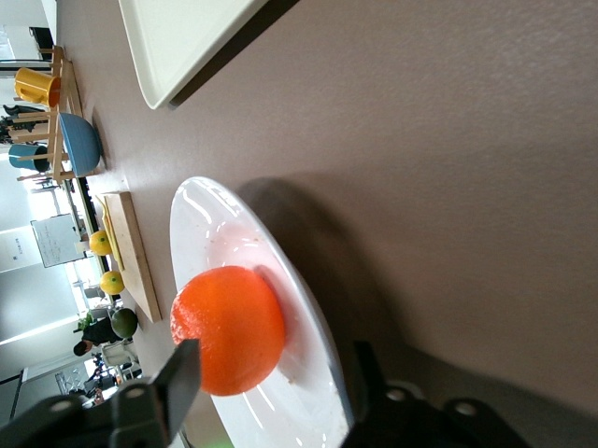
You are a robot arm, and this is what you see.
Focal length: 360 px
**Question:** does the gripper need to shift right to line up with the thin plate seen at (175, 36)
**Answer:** No

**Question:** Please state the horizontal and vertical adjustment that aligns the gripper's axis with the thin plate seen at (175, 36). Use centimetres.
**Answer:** left 8.1, up 18.6

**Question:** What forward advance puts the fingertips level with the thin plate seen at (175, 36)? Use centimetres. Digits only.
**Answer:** 12.3

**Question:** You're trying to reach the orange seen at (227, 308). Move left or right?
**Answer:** left

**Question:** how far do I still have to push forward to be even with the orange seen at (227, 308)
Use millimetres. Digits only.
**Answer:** 33

